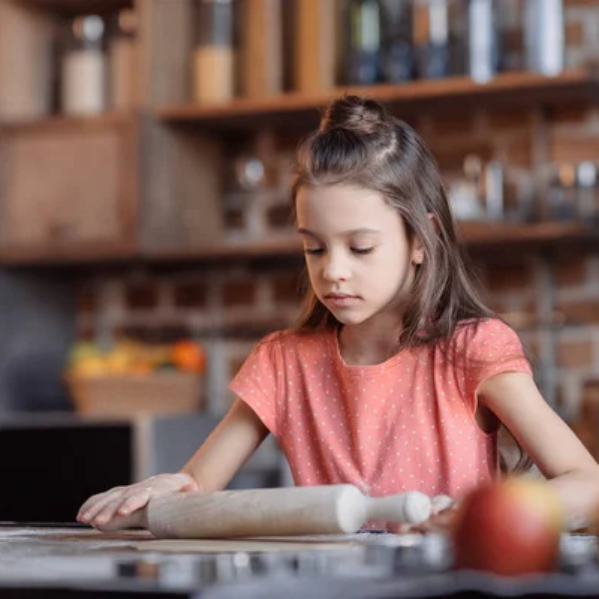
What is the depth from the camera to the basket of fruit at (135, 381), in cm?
305.3
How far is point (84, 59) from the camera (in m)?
3.27
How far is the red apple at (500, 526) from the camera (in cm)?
76.4
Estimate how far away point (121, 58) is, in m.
3.25
